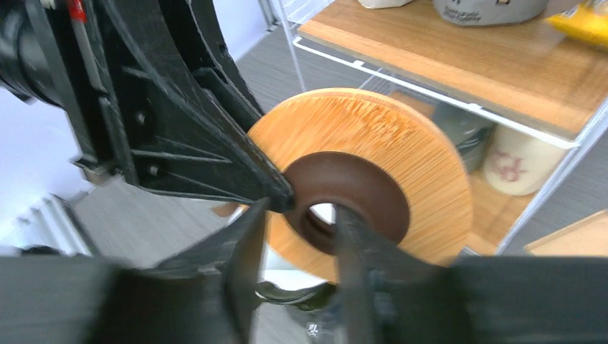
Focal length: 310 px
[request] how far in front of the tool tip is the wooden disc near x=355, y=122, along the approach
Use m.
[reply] Something like 0.016m.
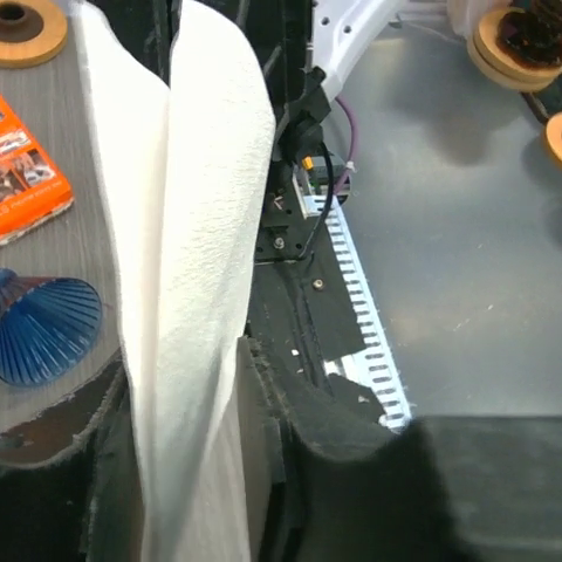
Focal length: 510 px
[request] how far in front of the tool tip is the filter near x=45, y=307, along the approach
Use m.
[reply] Something like 0.163m.
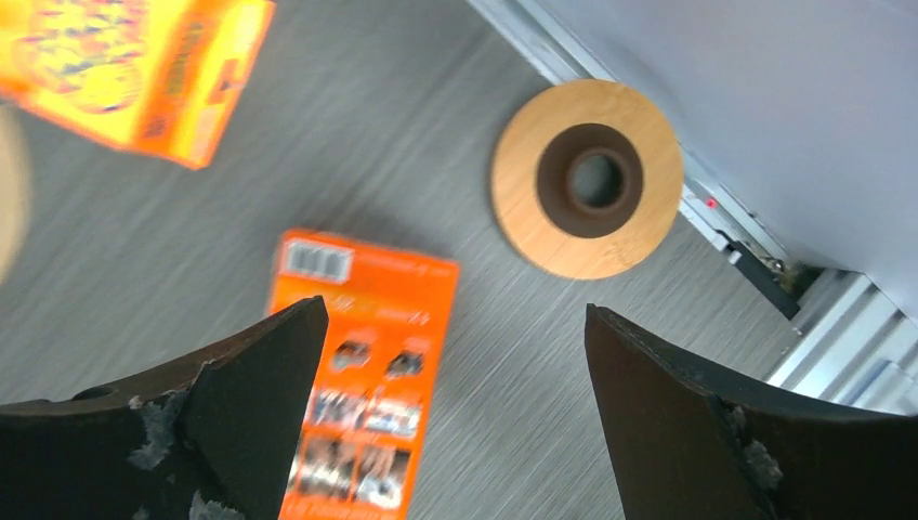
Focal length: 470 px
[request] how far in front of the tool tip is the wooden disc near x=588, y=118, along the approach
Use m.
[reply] Something like 0.161m.
